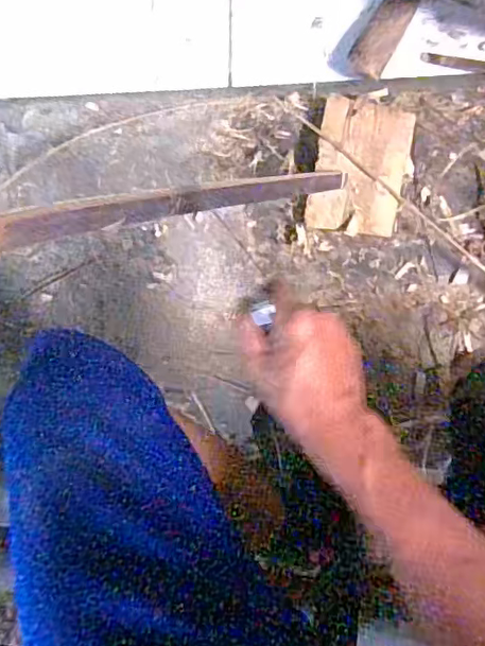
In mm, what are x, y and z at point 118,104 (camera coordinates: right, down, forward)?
(-178, -313, 816)

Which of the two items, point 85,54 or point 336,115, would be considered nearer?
point 336,115

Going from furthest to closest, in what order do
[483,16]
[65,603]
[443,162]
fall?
[443,162] → [483,16] → [65,603]

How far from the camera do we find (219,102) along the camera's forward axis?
2.545 ft

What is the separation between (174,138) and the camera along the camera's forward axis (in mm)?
811

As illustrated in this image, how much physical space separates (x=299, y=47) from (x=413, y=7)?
0.472 ft

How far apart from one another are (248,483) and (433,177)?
44.8 cm

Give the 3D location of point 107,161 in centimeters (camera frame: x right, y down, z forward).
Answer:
(-19.4, -23.3, 83.5)

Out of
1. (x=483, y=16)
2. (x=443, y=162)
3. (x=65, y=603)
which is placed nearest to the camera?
(x=65, y=603)

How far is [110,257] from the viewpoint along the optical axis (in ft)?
2.88

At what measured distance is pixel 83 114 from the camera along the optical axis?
83.3 cm

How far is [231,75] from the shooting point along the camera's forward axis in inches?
28.84

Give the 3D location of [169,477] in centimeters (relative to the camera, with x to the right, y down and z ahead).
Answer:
(-5.9, 12.2, 51.8)

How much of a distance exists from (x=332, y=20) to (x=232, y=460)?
52.3 centimetres

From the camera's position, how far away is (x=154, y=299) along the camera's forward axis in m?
0.89

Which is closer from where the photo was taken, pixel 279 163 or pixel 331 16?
pixel 331 16

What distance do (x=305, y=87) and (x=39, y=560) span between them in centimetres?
57.6

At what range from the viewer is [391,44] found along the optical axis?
2.128 ft

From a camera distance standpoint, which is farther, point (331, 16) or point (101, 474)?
point (331, 16)

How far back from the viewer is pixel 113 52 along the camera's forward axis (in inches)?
30.57

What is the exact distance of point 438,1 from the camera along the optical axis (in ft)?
2.10

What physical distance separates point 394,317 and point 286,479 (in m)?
0.34

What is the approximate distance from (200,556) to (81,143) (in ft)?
1.87
